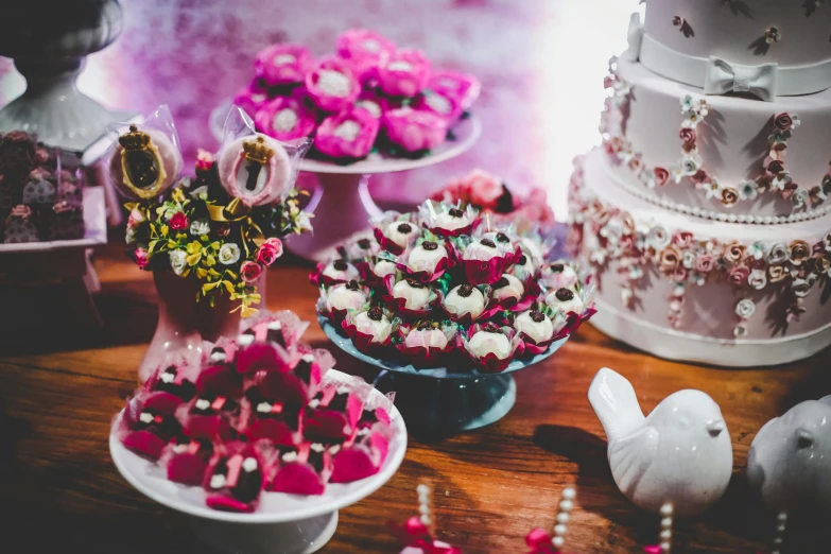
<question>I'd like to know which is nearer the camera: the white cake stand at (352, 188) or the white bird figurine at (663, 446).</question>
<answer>The white bird figurine is closer to the camera.</answer>
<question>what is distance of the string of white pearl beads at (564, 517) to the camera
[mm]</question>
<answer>I'd say 860 millimeters.</answer>
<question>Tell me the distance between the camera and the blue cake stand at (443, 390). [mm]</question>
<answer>995 millimeters from the camera.</answer>
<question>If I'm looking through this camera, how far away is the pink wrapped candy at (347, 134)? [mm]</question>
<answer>The depth is 1137 millimeters.</answer>
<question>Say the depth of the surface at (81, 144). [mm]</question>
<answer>The surface at (81, 144) sits about 1120 millimeters away.</answer>
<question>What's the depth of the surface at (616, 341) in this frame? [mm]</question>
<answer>About 1141 millimeters from the camera.</answer>
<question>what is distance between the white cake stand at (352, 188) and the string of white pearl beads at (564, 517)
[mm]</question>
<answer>Straight line: 455 millimeters.</answer>
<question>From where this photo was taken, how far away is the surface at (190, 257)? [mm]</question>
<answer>It's about 939 millimeters away.</answer>
